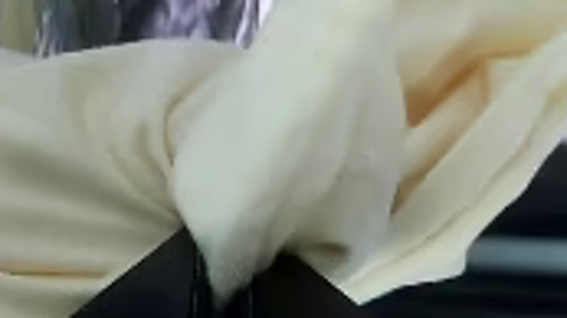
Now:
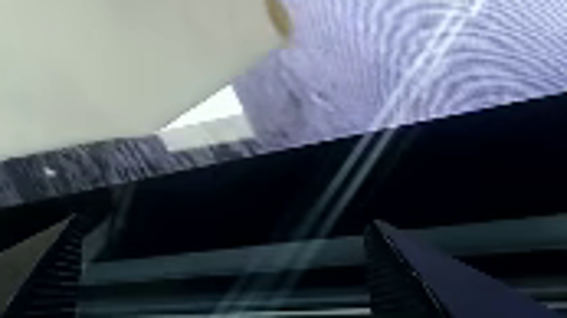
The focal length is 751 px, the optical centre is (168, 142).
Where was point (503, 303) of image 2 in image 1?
on the gripper
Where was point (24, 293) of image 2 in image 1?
on the gripper
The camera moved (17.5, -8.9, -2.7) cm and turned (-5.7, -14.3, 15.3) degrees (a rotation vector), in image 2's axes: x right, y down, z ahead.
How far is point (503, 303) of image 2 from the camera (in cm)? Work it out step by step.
Same point in image 1: it moves with the camera, so can't triangulate
Depth ≈ 12.8 cm
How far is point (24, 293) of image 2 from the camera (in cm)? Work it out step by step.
Same point in image 1: it moves with the camera, so can't triangulate
Depth ≈ 13.8 cm
